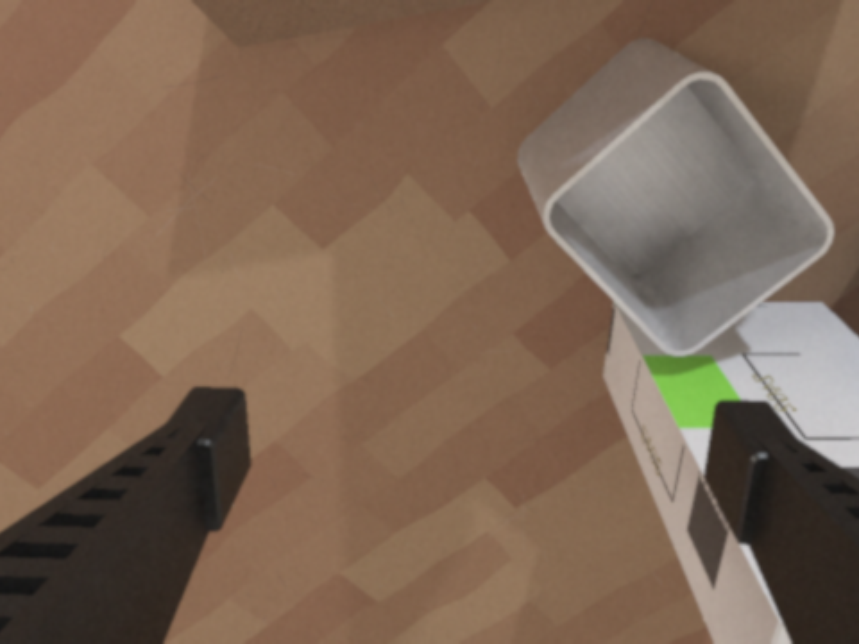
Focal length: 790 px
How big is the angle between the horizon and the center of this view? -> approx. 62 degrees
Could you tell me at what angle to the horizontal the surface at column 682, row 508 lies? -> approx. 90 degrees
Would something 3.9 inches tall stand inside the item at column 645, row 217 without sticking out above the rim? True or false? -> false
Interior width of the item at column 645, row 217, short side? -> approx. 2.3 inches
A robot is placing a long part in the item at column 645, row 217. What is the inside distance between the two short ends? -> approx. 2.7 inches
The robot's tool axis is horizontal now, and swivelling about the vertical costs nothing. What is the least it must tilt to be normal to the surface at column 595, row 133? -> approx. 0 degrees
